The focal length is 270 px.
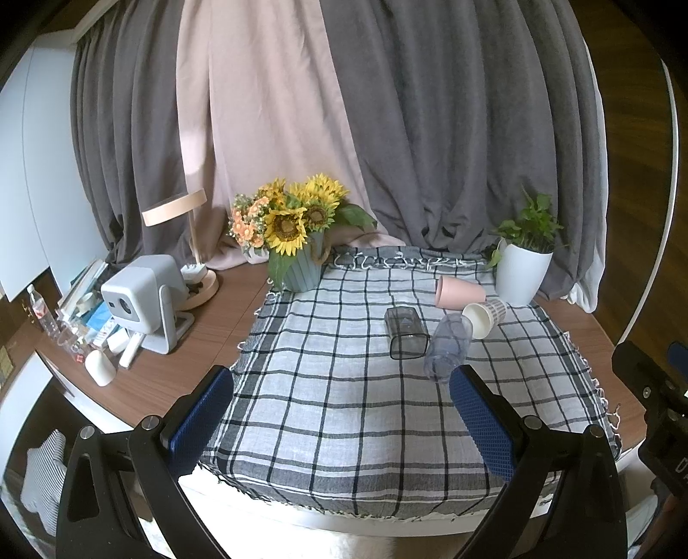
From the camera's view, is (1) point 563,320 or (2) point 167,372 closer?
(2) point 167,372

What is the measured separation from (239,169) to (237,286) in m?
0.32

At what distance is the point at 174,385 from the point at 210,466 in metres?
0.19

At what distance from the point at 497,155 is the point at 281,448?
78.4 cm

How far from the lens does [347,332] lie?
520 millimetres

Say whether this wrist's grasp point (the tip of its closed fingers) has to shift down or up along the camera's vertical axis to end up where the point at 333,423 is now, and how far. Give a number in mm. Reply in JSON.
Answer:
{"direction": "down", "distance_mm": 159}

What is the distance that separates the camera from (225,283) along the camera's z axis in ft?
2.37

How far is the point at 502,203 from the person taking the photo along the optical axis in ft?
1.96

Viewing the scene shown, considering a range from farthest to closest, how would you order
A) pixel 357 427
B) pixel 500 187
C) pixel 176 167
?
1. pixel 176 167
2. pixel 500 187
3. pixel 357 427

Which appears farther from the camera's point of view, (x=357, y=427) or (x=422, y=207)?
(x=422, y=207)

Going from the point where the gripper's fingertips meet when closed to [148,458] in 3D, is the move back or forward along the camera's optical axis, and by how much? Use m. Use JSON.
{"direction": "back", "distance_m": 0.084}

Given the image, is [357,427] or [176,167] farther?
[176,167]

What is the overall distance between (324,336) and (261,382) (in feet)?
0.50

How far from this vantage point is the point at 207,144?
0.60 metres

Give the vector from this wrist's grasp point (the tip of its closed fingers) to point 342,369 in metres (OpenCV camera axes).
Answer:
(0.002, 0.099, 0.311)

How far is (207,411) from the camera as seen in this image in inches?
3.13

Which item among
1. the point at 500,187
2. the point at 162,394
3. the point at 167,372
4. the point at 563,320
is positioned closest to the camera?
the point at 162,394

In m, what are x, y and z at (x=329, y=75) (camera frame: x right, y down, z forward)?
(-0.031, -0.553, 0.513)

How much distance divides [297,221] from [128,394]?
50.3 cm

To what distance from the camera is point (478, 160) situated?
1.650 feet

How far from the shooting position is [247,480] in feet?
0.94

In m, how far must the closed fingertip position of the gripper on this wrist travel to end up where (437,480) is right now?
0.28

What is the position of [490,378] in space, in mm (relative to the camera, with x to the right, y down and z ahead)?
(258, 152, 388)

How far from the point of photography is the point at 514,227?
462mm

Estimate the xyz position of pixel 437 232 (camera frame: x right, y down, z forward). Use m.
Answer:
(0.268, -0.162, 0.689)

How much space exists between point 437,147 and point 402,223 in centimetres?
24.1

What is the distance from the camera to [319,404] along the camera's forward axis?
384mm
